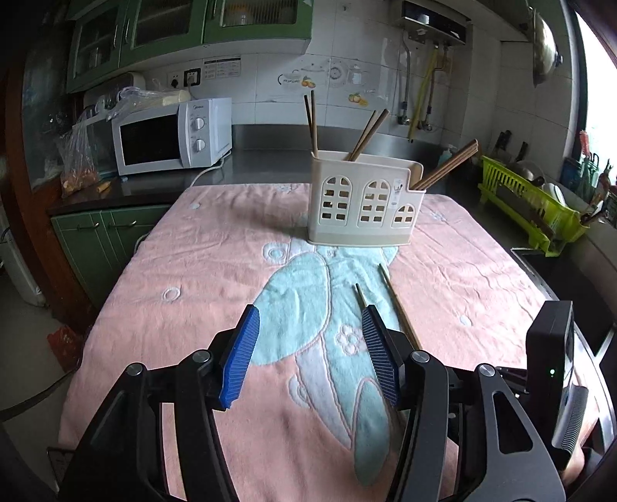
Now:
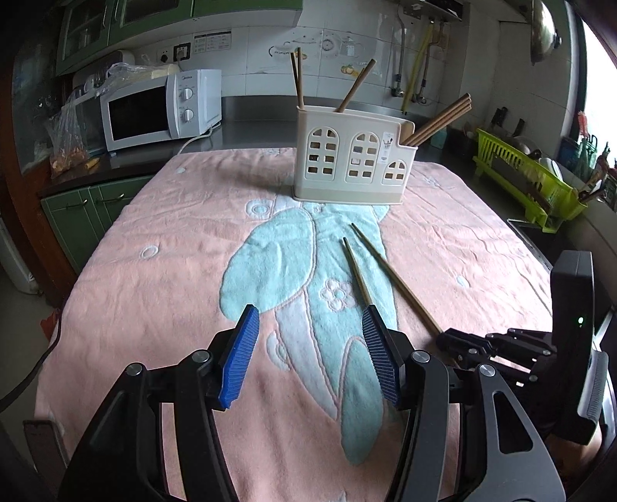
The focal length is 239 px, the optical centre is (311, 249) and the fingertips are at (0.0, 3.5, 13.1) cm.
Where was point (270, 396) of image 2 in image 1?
[293, 430]
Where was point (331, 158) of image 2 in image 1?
[344, 205]
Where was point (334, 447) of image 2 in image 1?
[348, 472]
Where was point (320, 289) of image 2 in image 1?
[335, 334]
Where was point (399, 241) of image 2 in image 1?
[407, 284]
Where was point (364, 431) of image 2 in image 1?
[373, 457]
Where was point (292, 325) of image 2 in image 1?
[311, 369]
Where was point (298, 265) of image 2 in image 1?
[315, 311]
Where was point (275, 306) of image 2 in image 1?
[295, 352]
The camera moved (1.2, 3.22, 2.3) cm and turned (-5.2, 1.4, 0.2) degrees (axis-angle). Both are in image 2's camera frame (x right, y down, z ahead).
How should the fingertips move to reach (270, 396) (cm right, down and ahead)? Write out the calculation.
Match in image 1: (293, 430)
Lens distortion: too large to triangulate
Depth ≈ 15.6 cm
Right of the camera ≈ -3.1 cm
Down from the camera ≈ 11.2 cm
From the fingertips = (right, down, depth) - fingertips = (-3.1, 11.2, 15.6) - (0.0, 3.5, 13.1) = (-3.1, 7.7, 2.5) cm
Is that point where the fingertips would close? no
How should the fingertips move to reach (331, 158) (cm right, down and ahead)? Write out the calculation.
Match in image 1: (344, 205)
Lens distortion: too large to triangulate
Depth ≈ 33.2 cm
Right of the camera ≈ 3.0 cm
Down from the camera ≈ -13.3 cm
From the fingertips = (right, down, depth) - fingertips = (3.0, -13.3, 33.2) - (0.0, 3.5, 13.1) = (3.0, -16.8, 20.1) cm
Is that point where the fingertips would close? no
